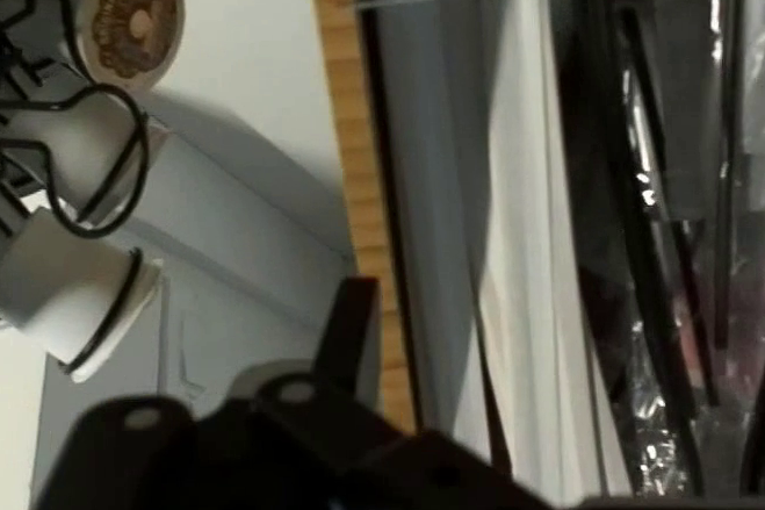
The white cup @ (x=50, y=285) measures 45 mm across.
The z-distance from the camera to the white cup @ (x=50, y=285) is 271 mm.
